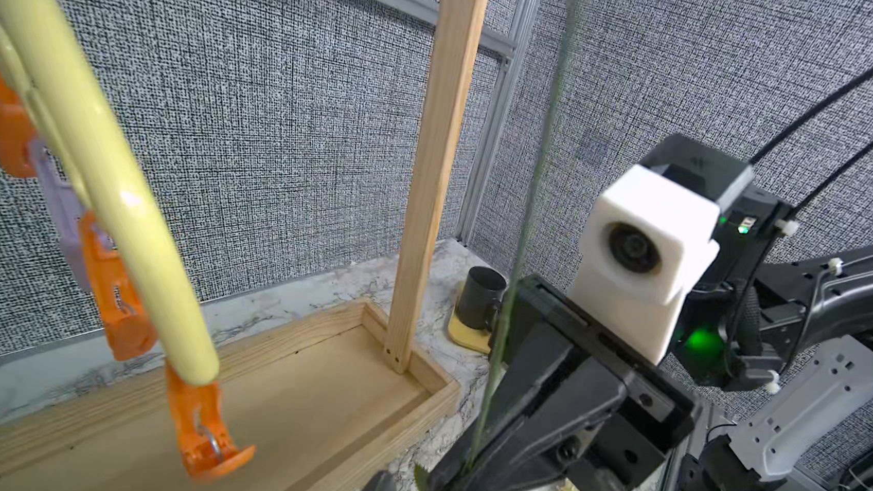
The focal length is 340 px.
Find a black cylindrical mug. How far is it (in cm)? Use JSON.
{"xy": [477, 308], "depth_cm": 66.5}
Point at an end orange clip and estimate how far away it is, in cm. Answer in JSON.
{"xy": [210, 454], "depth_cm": 13.6}
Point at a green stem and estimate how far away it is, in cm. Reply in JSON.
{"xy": [573, 10], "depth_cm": 65.7}
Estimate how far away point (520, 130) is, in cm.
87.0
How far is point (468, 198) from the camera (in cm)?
99.5
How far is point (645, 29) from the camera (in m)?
0.67
